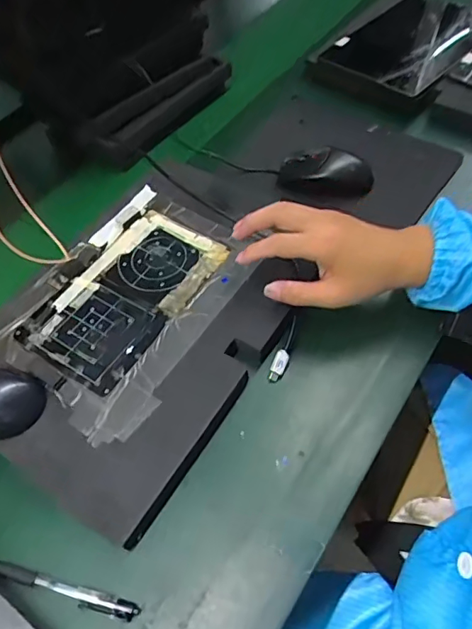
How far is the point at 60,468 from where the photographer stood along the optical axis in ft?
1.40

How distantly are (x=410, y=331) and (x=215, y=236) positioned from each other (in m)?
0.23

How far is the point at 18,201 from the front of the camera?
1.815 ft

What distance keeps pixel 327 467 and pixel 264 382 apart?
3.79 inches

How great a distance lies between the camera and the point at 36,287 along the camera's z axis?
1.760ft

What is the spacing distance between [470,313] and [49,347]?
0.40 m

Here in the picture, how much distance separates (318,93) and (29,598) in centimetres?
66.6

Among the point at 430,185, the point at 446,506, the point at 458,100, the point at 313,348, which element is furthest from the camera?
the point at 458,100

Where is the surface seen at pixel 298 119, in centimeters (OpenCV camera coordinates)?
(8.2, -25.7, 66.4)

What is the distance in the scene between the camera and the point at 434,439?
592 mm

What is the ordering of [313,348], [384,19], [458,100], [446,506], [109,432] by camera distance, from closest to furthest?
[109,432] → [313,348] → [446,506] → [458,100] → [384,19]

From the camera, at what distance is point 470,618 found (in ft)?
1.24

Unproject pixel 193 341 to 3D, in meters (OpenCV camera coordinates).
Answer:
(-0.041, 0.025, 0.482)

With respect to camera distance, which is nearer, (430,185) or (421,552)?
(421,552)

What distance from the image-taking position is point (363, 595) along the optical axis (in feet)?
1.69

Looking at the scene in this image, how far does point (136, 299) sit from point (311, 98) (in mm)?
380

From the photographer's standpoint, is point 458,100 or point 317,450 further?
point 458,100

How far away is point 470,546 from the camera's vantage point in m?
0.42

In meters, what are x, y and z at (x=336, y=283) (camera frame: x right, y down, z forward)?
(0.089, -0.027, 0.446)

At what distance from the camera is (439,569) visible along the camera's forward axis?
1.424 feet

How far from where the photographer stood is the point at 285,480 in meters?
0.44

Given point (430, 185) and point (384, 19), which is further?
point (384, 19)

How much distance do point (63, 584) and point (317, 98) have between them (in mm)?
636
